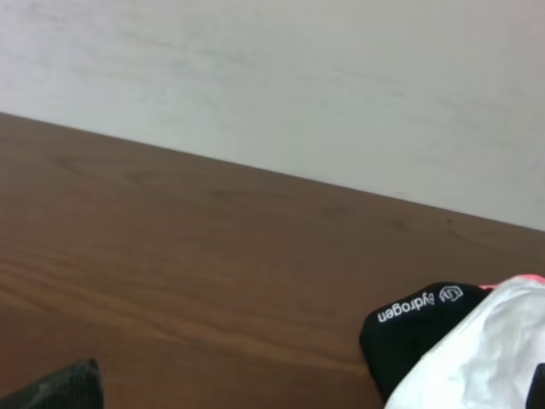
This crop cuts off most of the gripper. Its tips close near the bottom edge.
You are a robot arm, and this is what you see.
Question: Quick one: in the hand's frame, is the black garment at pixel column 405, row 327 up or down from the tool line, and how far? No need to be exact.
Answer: Down 127 mm.

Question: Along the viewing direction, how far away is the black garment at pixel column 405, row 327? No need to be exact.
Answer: Approximately 328 mm.

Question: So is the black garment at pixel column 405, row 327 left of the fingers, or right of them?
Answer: Right.

